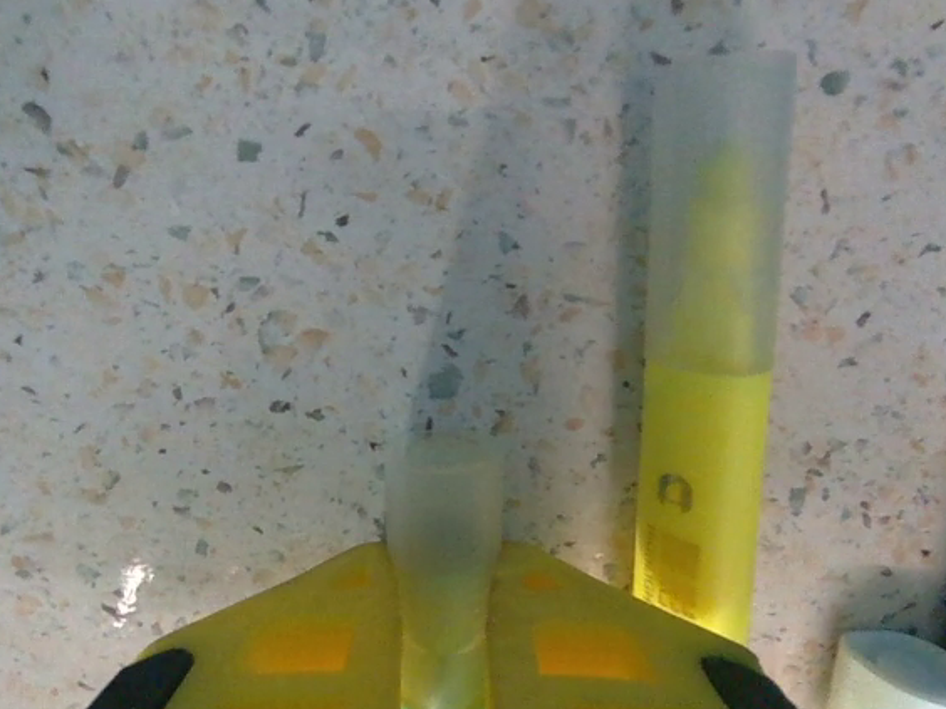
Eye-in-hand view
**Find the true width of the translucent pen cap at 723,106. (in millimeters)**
15 mm

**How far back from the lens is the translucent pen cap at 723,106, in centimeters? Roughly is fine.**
7 cm

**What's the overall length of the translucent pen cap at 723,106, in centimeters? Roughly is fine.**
4 cm

